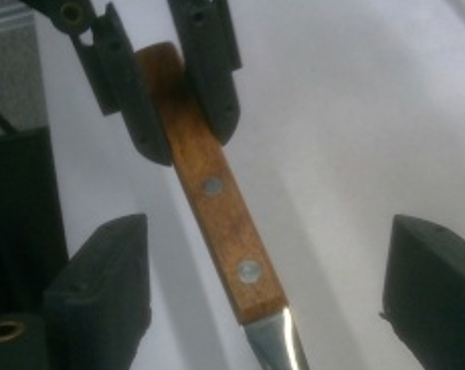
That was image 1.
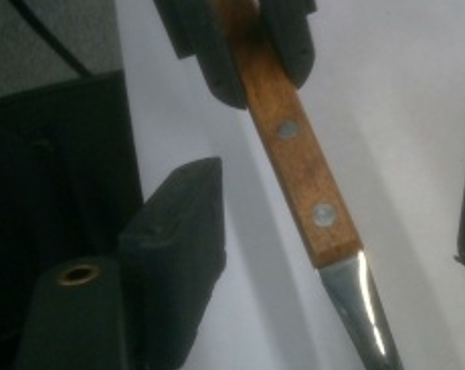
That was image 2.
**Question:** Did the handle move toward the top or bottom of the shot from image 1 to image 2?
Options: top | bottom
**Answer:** top

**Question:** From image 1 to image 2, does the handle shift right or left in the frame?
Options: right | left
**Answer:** right

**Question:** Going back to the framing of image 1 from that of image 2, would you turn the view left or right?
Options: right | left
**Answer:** right

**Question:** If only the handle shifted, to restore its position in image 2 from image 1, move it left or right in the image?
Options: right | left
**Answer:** right

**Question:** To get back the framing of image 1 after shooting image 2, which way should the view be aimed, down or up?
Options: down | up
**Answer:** up

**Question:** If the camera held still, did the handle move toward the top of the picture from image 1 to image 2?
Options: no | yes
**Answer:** yes

